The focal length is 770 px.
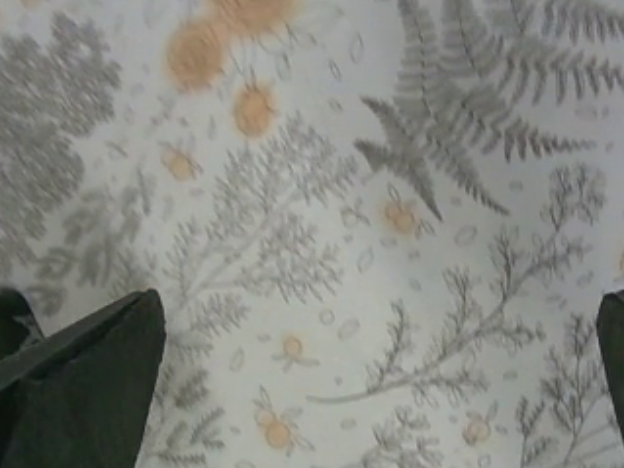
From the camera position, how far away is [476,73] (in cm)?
30.5

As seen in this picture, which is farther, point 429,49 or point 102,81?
point 102,81

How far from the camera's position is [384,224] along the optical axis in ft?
1.074

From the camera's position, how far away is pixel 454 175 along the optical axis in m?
0.313

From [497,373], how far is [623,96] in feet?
0.403

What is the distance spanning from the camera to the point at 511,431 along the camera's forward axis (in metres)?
0.316

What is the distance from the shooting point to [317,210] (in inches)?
13.32

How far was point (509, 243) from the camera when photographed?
0.308 m

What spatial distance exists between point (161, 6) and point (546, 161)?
18.9 cm

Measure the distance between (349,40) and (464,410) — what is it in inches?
6.48

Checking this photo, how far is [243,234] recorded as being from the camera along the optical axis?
0.354 meters

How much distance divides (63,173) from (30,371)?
297mm

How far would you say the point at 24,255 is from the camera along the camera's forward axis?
40.2cm

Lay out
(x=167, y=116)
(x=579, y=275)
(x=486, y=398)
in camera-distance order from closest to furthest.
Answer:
(x=579, y=275), (x=486, y=398), (x=167, y=116)

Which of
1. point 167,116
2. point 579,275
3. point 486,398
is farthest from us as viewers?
point 167,116

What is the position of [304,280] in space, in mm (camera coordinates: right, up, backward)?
(-3, -21, -344)

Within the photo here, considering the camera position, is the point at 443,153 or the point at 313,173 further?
the point at 313,173

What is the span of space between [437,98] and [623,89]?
0.074m

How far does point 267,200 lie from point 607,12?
0.537 ft

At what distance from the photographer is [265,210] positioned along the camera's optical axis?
348 millimetres

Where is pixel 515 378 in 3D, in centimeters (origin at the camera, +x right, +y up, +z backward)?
(8.4, -6.0, -31.3)

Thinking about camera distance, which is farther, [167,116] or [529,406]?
[167,116]

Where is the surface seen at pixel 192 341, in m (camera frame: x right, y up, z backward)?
(-0.055, -0.050, -0.370)
